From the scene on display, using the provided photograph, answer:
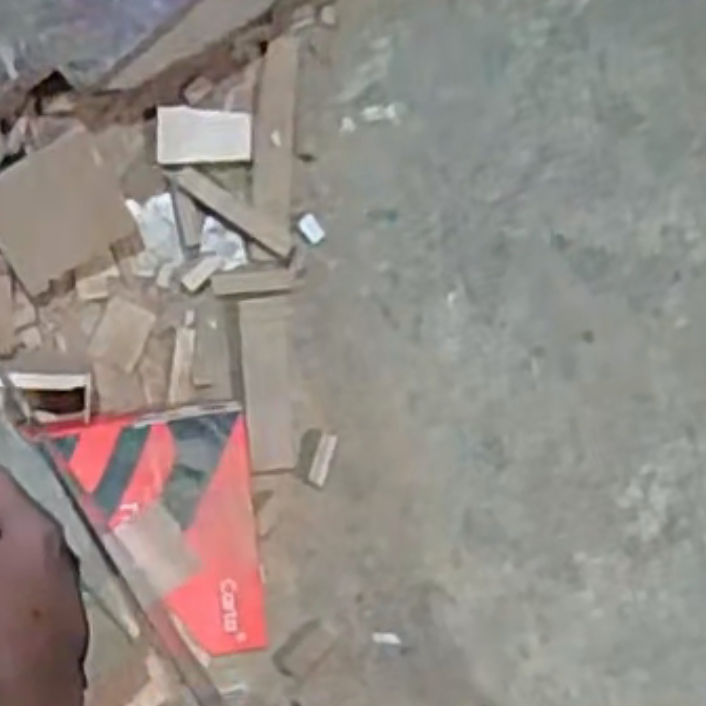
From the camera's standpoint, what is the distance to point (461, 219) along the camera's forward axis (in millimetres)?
1276

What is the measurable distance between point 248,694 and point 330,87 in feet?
2.10

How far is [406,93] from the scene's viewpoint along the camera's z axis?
1.27m

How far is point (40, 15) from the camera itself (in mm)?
1129

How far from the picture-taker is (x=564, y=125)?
1294 mm

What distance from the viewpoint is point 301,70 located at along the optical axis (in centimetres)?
125.8

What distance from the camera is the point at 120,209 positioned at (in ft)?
4.00

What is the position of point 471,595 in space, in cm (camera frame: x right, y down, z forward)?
(12.9, 26.5, 128.4)

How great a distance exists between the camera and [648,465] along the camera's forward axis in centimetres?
128.7

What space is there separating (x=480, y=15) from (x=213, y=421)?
49.7 cm

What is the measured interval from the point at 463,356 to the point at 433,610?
0.909ft

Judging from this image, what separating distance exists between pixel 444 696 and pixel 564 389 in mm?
358

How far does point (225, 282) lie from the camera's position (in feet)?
4.08

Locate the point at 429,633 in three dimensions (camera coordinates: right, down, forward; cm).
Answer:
(8.4, 30.7, 128.3)

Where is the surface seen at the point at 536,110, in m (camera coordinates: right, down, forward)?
(0.189, -0.248, 1.291)

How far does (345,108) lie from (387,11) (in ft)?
0.35

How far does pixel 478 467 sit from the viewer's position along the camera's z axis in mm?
1281

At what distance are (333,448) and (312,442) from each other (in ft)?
0.08
